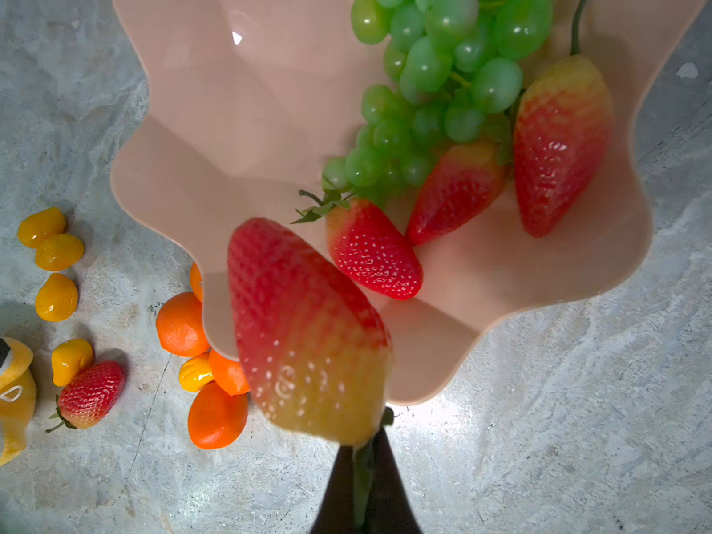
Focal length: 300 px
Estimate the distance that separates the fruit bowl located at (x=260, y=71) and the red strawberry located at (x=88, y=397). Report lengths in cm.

27.0cm

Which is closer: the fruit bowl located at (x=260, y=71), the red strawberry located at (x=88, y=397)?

the fruit bowl

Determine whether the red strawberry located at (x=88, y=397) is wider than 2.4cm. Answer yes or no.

yes

